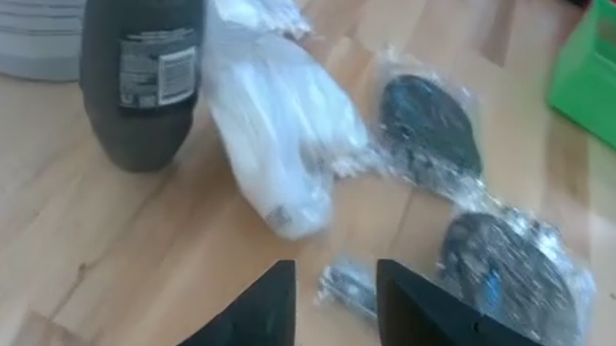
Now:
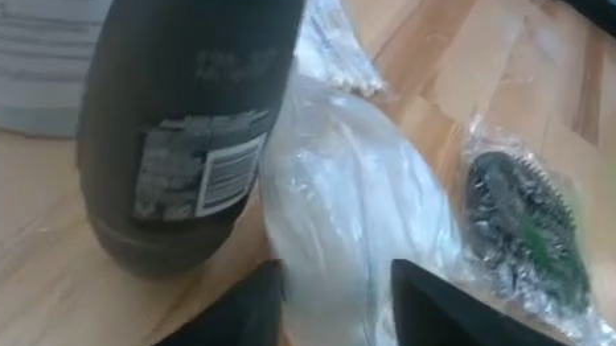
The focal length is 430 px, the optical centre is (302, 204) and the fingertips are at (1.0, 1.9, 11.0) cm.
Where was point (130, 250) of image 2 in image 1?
[120, 135]
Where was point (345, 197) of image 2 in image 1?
[267, 100]
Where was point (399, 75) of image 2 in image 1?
[327, 21]
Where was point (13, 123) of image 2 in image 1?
[28, 71]
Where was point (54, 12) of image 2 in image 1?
out of view
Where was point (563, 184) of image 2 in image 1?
[466, 97]
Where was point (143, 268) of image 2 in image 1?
[130, 152]
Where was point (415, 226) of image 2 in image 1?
[317, 114]
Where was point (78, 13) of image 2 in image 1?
out of view
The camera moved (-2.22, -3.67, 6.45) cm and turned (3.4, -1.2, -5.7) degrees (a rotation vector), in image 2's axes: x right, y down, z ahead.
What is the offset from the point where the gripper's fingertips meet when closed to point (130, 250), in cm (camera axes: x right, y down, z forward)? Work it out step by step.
Same point in image 1: (120, 135)
Lens distortion: small
With the camera's turn undone = (120, 135) rotated by (-3.4, 1.2, 5.7) degrees = (138, 144)
Disparity in y = 144 - 250 = -106 px
Pixels from centre = 144 - 204 = -60 px
Depth = (focal length × move down - pixels from centre × move ahead) / disparity = (430 × (-3.67) - (-60) × 6.45) / (-106) = (-1578.1 - (-387)) / (-106) = -1191.1 / (-106) = 11.2 cm
Right of the camera = (x - centre x) × depth / focal length = (130 - 302) × 11.2 / 430 = -4.5 cm
Down from the camera = (y - centre y) × depth / focal length = (250 - 204) × 11.2 / 430 = 1.2 cm
From the fingertips = (right, down, depth) - fingertips = (-4.5, 1.2, 11.2) - (1.0, 1.9, 11.0) = (-5.5, -0.7, 0.2) cm
Between the fingers? no
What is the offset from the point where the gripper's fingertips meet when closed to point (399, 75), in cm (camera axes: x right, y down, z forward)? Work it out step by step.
Same point in image 1: (327, 21)
Lens distortion: small
With the camera's turn undone = (327, 21) rotated by (-3.4, 1.2, 5.7) degrees = (352, 54)
Disparity in x = 352 - 399 = -47 px
Pixels from centre = 352 - 302 = 50 px
Depth = (focal length × move right - pixels from centre × move ahead) / disparity = (430 × (-2.22) - 50 × 6.45) / (-47) = (-954.6 - 322.5) / (-47) = -1277.1 / (-47) = 27.2 cm
Right of the camera = (x - centre x) × depth / focal length = (399 - 302) × 27.2 / 430 = 6.1 cm
Down from the camera = (y - centre y) × depth / focal length = (75 - 204) × 27.2 / 430 = -8.2 cm
From the fingertips = (right, down, depth) - fingertips = (6.1, -8.2, 27.2) - (1.0, 1.9, 11.0) = (5.1, -10.1, 16.2) cm
Between the fingers? no
